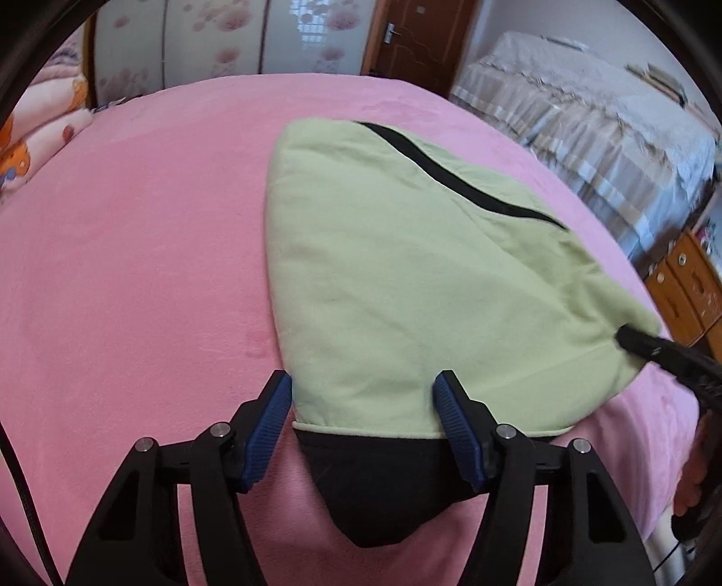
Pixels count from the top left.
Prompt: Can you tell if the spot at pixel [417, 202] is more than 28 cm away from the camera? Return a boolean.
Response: false

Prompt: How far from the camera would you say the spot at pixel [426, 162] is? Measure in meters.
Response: I'd say 0.242 m.

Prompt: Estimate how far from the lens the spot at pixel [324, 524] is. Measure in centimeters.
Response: Somewhere near 9.1 cm.

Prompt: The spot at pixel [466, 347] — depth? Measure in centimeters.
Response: That's 13.0 cm.

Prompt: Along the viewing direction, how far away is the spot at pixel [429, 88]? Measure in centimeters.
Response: I'd estimate 202.7 cm.

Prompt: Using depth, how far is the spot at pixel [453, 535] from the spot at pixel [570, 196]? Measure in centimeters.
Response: 61.4 cm

